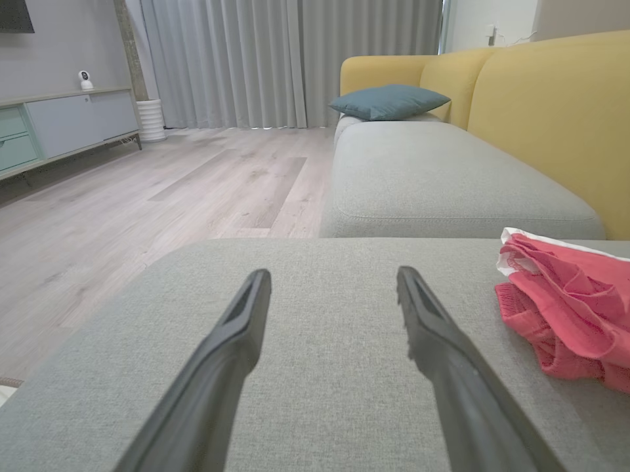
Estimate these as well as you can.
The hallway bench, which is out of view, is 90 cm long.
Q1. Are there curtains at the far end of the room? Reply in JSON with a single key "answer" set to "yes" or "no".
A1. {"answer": "yes"}

Q2. Which of the two, pixel x=326, y=97 or the teal pillow @ x=387, y=101, is further from the camera? Return JSON.
A2. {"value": "pixel x=326, y=97"}

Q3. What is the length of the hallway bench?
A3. 90 cm

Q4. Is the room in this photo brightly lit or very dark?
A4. Brightly lit

Q5. Is pixel x=77, y=21 more than 20 feet from where the picture was taken? Return JSON.
A5. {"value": false}

Q6. Please determine how far apart pixel x=322, y=140 and the teal pillow @ x=387, y=101 are. (in feet) Return JSON.
A6. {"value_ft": 4.7}

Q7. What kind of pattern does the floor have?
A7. Wood-grain planks

